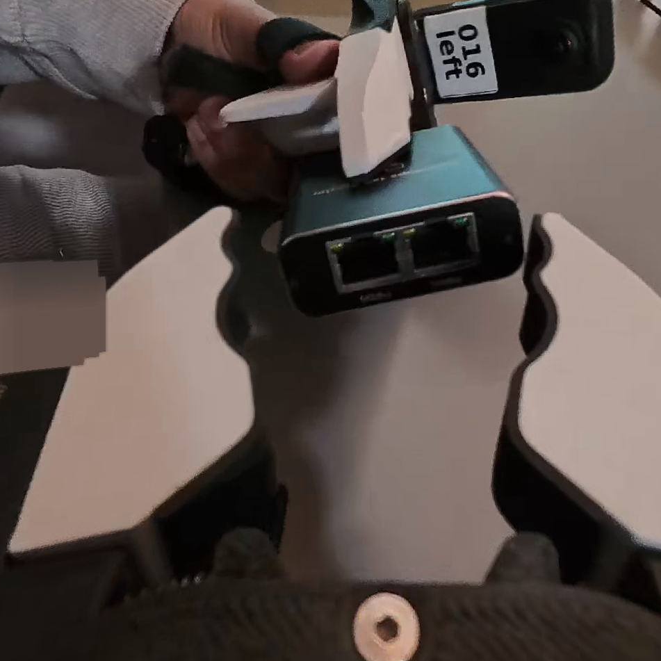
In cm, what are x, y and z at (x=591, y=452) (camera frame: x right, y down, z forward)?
(3.4, 1.5, 7.2)

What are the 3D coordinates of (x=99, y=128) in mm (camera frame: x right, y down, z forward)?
(-120, -109, 297)

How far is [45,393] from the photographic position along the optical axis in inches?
3.36

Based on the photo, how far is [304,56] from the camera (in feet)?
0.563

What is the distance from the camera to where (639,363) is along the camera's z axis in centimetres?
8.2

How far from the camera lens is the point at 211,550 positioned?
7.7cm

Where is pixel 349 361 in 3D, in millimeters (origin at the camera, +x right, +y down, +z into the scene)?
(9, 10, 223)

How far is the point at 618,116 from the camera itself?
403 millimetres

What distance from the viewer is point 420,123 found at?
215mm

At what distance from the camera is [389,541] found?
7.37 inches

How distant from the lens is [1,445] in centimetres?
7.9

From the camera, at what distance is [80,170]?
27.6cm

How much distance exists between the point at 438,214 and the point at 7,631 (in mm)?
93
